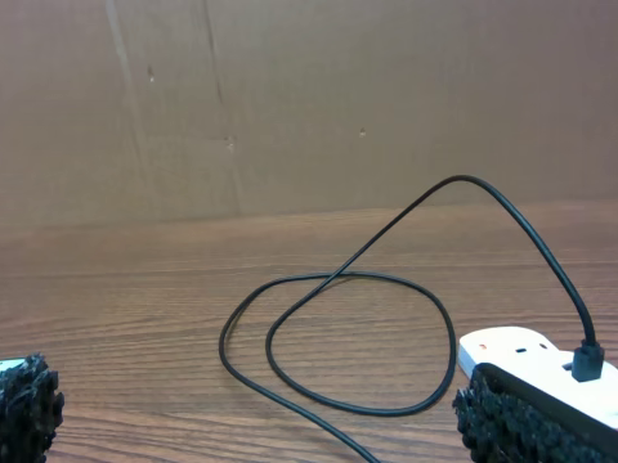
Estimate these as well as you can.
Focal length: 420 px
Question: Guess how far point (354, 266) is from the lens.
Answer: 49.2cm

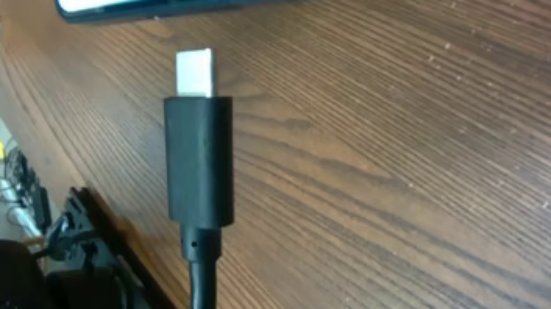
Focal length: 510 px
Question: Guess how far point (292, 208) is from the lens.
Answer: 35.8cm

